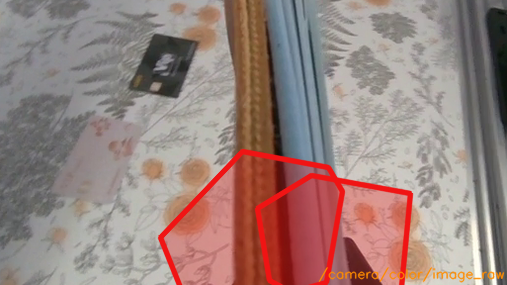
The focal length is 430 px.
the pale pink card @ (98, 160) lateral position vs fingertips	7.7 in to the left
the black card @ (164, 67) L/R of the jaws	left
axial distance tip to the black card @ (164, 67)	14.6 in
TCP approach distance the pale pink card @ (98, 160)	10.4 in
